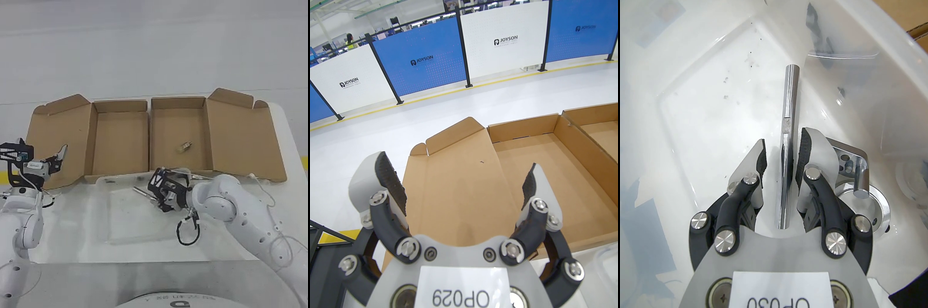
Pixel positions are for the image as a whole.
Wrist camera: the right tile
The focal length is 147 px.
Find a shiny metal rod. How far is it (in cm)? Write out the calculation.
Position in the image: (788, 115)
Edges: (781, 229), (793, 64)
Apparent size = √((793 - 781)² + (229 - 64)²) = 165 px
True size ≈ 15.2 cm
Distance from the camera = focal length · true size / apparent size = 147 · 15.2 / 165 = 13.5 cm
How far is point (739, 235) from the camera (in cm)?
6.2
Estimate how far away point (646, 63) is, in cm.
20.5
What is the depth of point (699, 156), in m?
0.170
